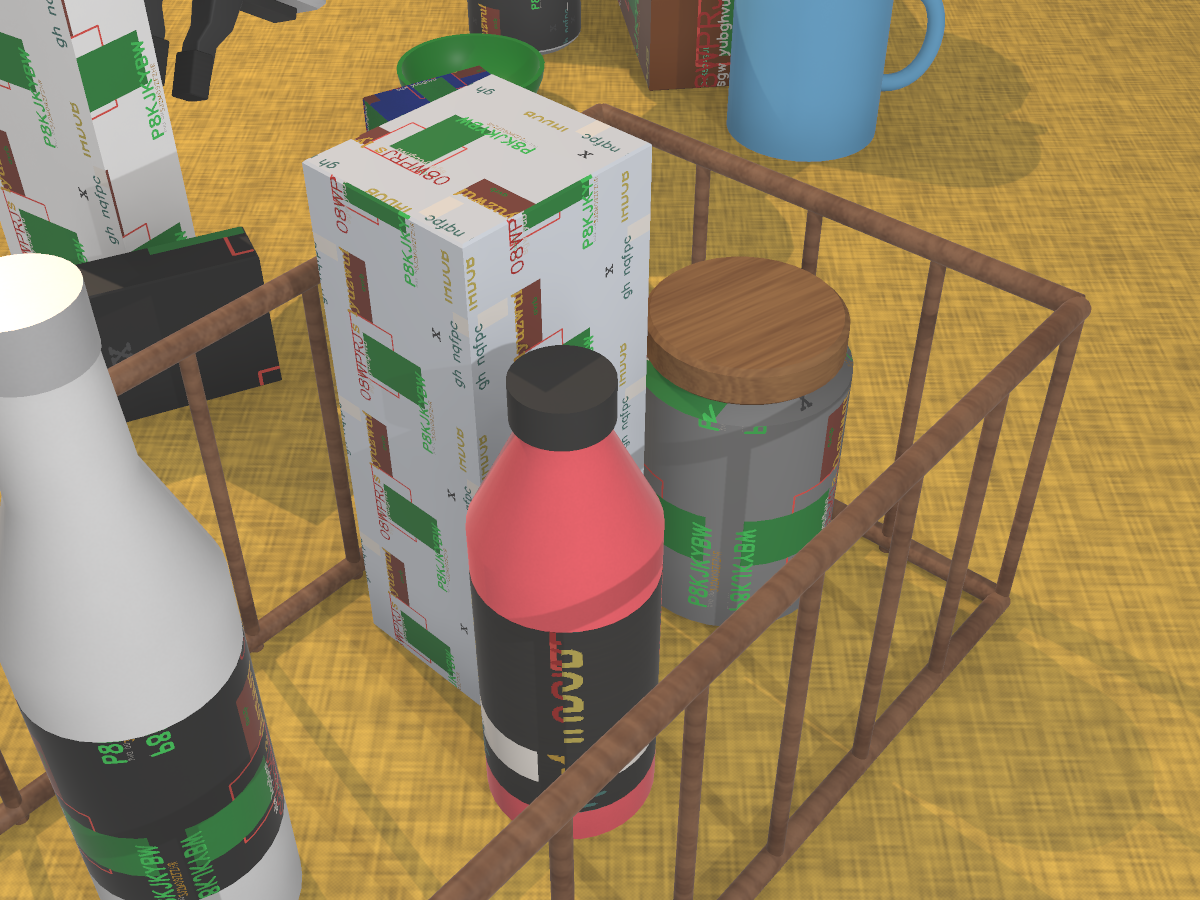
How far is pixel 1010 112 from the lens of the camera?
2.798 feet

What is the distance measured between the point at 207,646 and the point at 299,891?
13.1 centimetres

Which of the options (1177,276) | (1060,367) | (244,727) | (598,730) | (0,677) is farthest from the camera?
(1177,276)

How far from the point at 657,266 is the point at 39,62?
306mm

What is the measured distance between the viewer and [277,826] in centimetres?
42.1

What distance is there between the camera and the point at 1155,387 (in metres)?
0.649

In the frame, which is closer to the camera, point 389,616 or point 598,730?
point 598,730

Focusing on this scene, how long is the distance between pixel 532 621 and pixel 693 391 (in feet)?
0.356

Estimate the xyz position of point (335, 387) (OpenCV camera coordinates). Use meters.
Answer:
(-0.122, -0.029, 0.650)

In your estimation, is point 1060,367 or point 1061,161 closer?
point 1060,367

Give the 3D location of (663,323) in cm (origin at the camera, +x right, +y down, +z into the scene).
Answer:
(2.1, -4.3, 47.5)

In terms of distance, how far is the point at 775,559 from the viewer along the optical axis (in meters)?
0.509

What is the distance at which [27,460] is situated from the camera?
31.3cm

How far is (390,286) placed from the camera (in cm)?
40.9

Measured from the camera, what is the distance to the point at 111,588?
33.3cm

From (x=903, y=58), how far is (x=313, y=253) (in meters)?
0.415

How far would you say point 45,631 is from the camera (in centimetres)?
33.5
